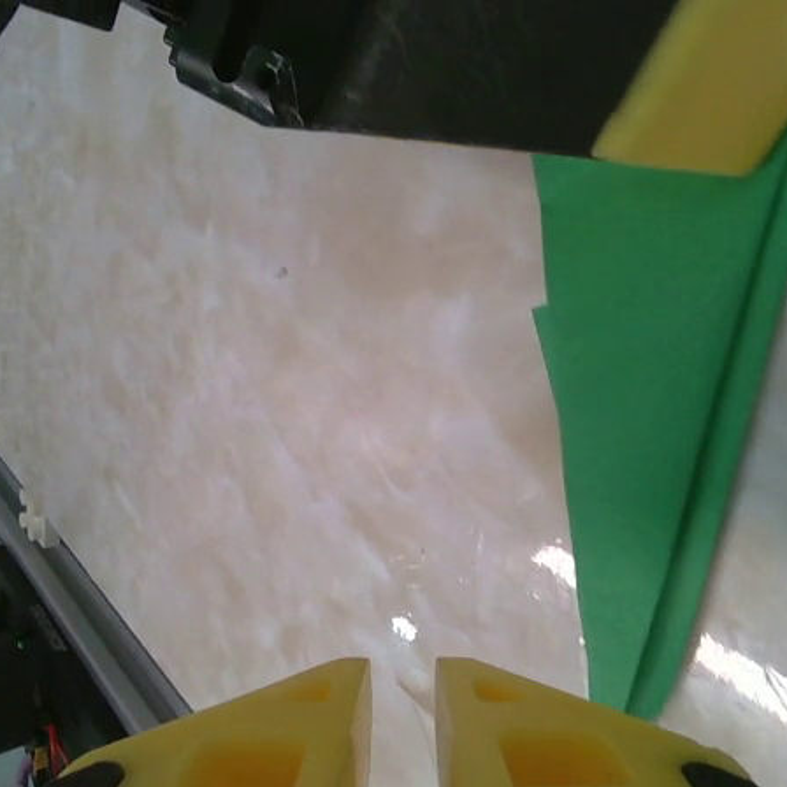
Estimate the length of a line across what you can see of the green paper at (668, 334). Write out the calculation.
Real size ~ 4.4 cm
Endpoints: (548, 300), (764, 361)
Size in pixels = sqrt((764 - 548)**2 + (361 - 300)**2) = 224 px
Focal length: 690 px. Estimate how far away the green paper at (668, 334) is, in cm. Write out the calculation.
Depth = focal length * real size / size in pixels = 690 * 4.4 / 224 = 13.6 cm
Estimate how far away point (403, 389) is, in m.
0.174
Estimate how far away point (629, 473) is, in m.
0.133
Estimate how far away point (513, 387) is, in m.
0.150
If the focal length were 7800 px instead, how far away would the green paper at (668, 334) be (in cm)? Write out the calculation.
Depth = focal length * real size / size in pixels = 7800 * 4.4 / 224 = 153.2 cm
